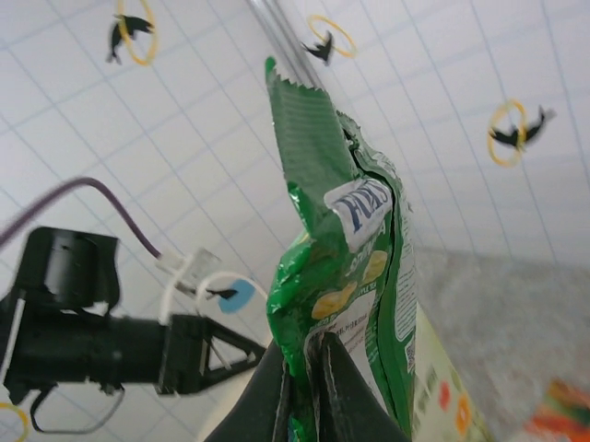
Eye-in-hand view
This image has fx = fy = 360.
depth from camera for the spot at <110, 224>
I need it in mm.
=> 575
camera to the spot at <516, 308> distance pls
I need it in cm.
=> 55.8
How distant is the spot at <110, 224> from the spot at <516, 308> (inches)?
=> 25.8
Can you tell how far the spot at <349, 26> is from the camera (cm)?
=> 59.8
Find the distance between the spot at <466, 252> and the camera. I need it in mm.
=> 728
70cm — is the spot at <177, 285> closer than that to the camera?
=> yes
